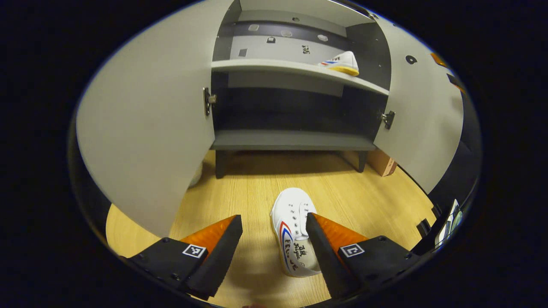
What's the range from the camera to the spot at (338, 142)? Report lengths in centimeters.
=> 31.7 cm
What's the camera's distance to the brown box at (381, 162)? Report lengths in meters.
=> 0.399 m
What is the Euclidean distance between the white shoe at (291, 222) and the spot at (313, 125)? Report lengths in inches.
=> 12.2 in
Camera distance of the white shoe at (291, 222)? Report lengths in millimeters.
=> 222 mm
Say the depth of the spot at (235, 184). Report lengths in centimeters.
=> 36.3 cm
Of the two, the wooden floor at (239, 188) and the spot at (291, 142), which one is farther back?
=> the wooden floor at (239, 188)
